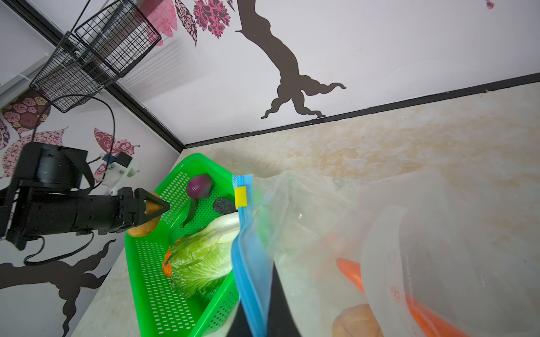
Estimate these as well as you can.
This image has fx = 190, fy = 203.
Ignore everything else; how wide is the purple onion seen at (x=199, y=185)?

66 millimetres

Which one is more in the foreground, the tan potato seen at (x=135, y=233) or the purple onion seen at (x=199, y=185)?

The tan potato

